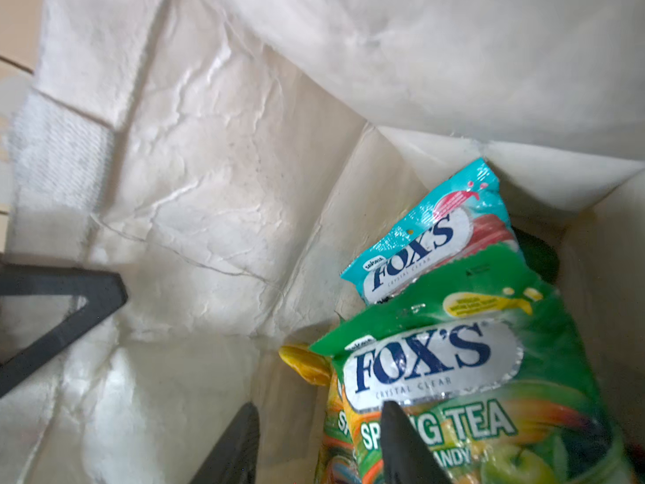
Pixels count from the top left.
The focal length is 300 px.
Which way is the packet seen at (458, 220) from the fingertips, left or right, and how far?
Around 0.085m right.
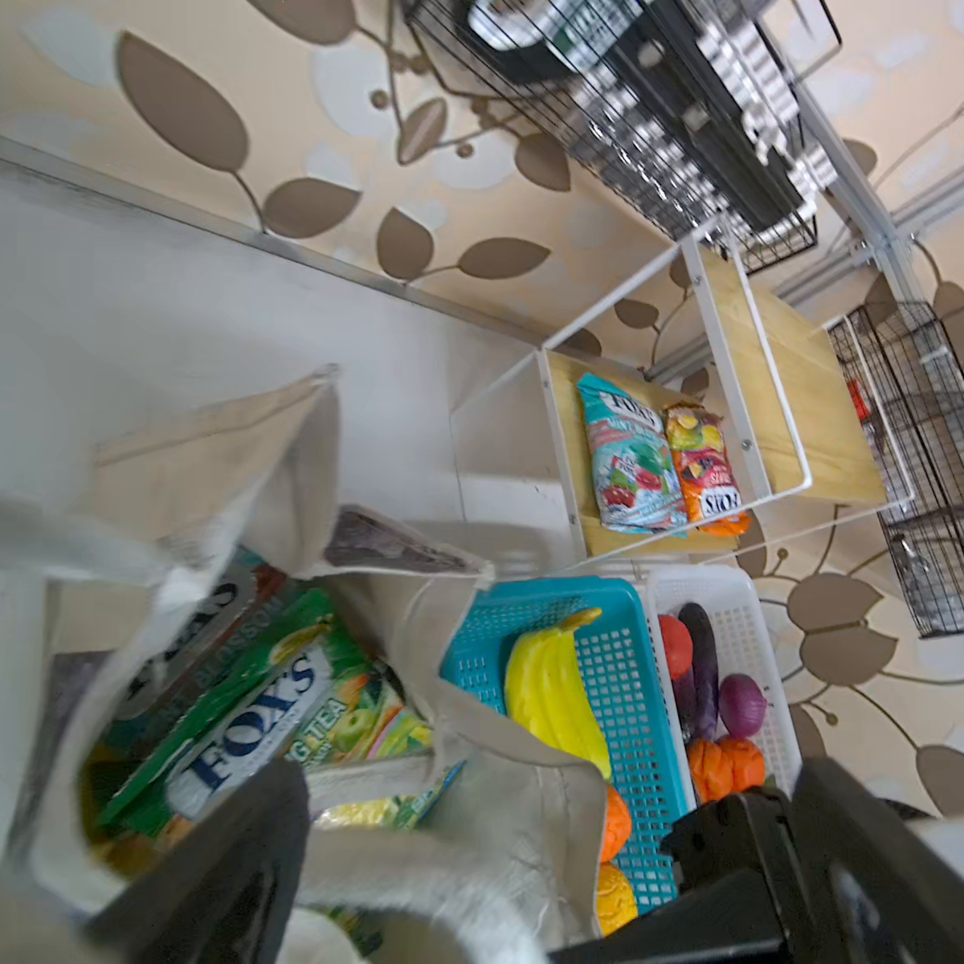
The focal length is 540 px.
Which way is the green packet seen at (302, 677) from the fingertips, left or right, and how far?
Around 0.139m left.
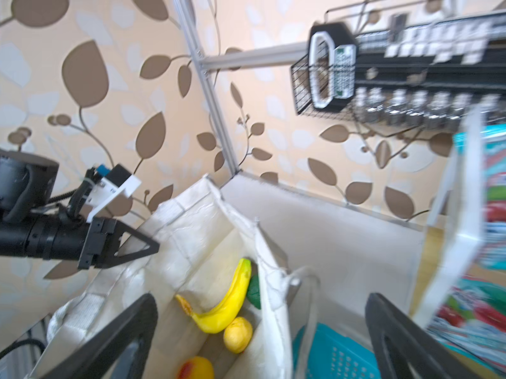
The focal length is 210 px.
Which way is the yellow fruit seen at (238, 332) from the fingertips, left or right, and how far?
Around 0.041m left.
